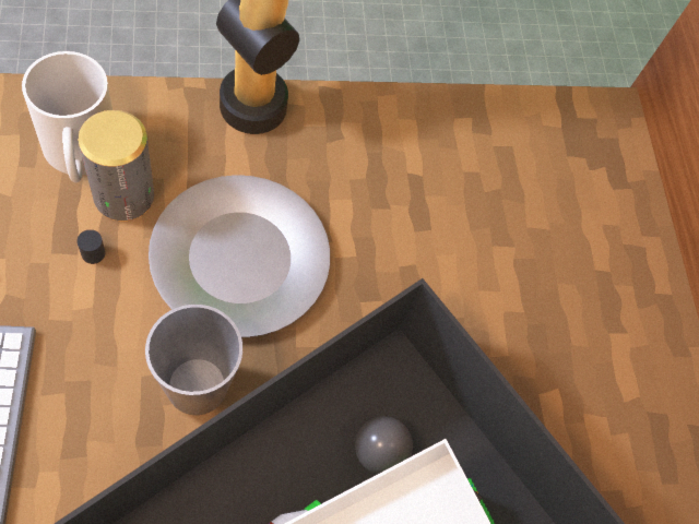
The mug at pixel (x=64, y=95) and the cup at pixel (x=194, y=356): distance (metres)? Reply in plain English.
roughly 0.333 metres
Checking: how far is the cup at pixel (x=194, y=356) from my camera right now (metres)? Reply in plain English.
Approximately 0.881 metres.
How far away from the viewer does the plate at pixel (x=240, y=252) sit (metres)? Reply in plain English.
Maybe 0.946 metres.
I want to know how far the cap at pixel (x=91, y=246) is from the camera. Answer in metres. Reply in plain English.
It's roughly 0.896 metres from the lens.
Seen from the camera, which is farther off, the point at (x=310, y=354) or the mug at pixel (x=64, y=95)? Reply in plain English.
the mug at pixel (x=64, y=95)
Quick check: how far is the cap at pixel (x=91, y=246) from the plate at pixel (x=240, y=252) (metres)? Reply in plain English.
I'd say 0.157 metres.
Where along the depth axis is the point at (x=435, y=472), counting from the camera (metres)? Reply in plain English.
The point at (x=435, y=472) sits about 0.745 metres away.
